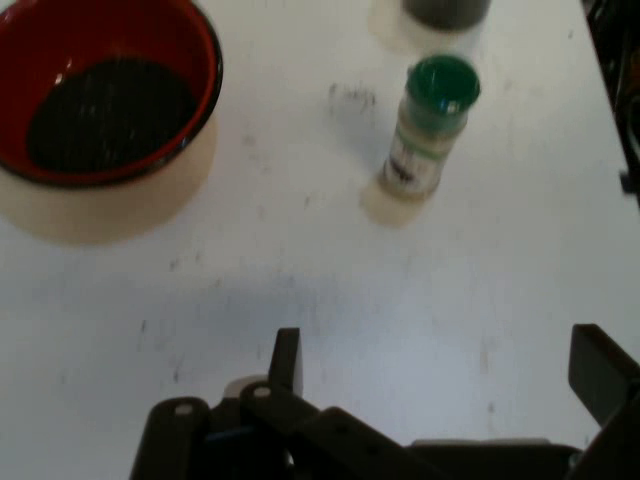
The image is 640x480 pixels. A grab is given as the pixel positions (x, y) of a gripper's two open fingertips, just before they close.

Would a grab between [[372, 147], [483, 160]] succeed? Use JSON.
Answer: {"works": false, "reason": "slips"}

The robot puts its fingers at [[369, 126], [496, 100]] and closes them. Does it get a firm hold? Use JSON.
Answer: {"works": true}

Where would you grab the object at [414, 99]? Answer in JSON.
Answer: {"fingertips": [[381, 102], [487, 129]]}

